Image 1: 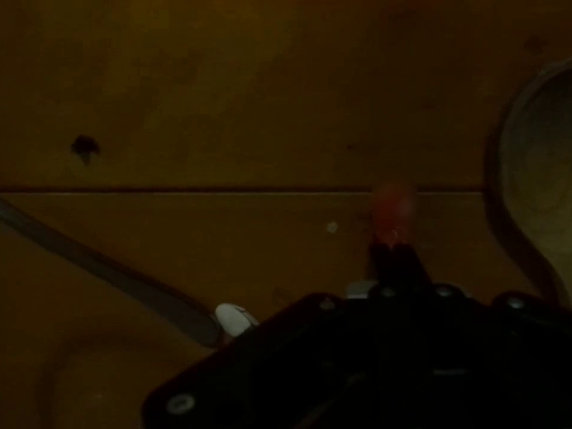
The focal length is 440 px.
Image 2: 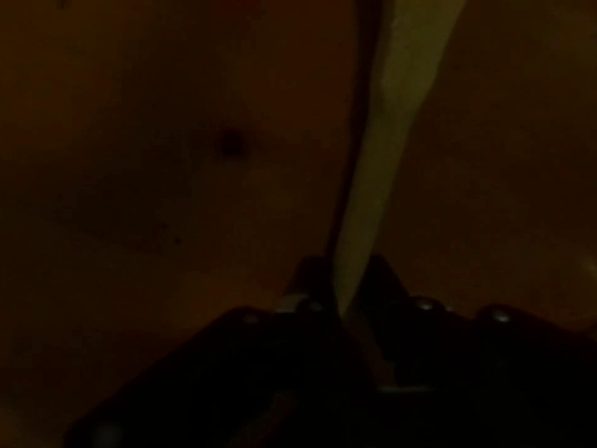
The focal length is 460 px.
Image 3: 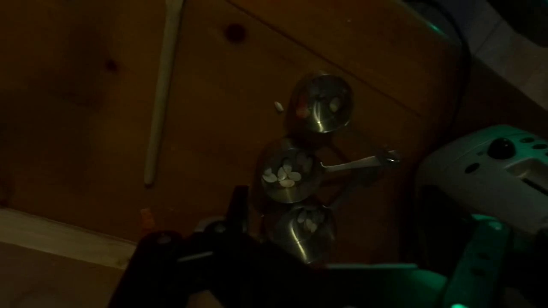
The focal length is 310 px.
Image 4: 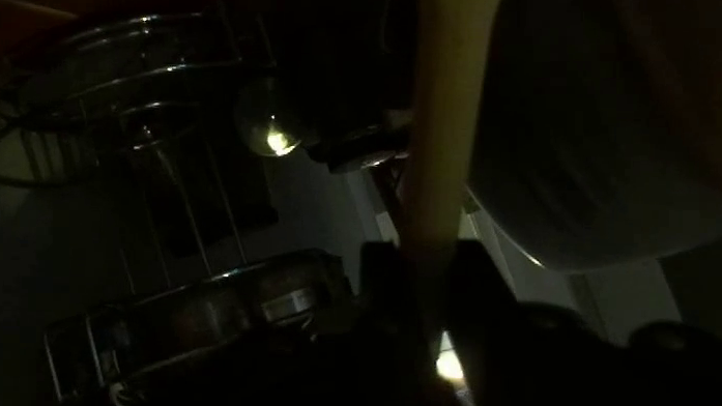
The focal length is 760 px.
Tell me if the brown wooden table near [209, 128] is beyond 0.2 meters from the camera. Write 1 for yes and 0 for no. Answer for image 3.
1

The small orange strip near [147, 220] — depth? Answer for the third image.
0.380 meters

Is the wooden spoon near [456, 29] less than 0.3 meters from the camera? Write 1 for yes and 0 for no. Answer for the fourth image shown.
1

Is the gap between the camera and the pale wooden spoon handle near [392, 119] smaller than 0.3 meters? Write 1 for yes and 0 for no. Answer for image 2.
1

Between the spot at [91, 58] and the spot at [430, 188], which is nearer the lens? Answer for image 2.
the spot at [91, 58]

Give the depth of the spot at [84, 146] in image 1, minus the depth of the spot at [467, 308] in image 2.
-0.031 meters

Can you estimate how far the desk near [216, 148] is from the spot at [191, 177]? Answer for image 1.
0.015 meters

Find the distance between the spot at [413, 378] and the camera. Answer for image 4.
0.105 meters

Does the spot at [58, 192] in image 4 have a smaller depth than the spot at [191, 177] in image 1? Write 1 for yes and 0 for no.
0

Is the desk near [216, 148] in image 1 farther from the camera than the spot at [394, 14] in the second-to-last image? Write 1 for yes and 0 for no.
0

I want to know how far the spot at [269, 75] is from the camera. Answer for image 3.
0.326 meters

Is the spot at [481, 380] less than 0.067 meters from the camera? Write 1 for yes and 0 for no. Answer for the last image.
0

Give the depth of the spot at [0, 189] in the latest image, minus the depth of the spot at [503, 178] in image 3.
0.135 meters

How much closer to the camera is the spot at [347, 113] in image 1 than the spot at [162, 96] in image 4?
0.243 meters

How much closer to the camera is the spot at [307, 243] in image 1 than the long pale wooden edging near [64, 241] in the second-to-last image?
0.181 meters

